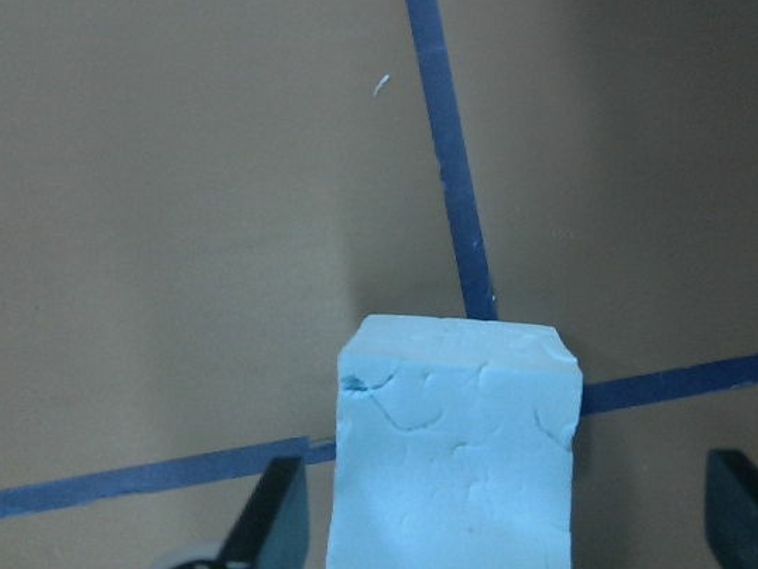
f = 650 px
Prompt: To line the hand up with the pale sky-blue foam cube at (456,451), how far left or right, and how far up or down in inches?
Response: left by 0.4in and up by 0.3in

Prompt: depth of the pale sky-blue foam cube at (456,451)
1. 3.3in
2. 11.1in
3. 20.4in
4. 6.1in
Response: 4

